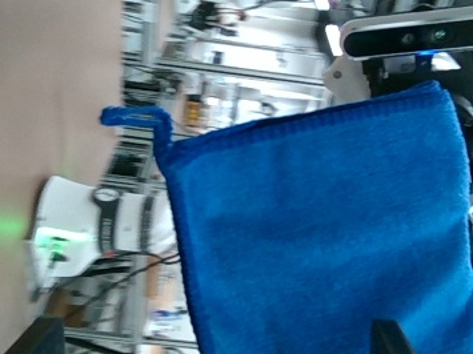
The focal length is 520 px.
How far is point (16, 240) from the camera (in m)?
0.86
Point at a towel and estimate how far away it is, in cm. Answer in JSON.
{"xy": [327, 270], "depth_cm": 20.7}
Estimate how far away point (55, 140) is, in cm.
100.4
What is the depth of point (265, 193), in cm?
20.4
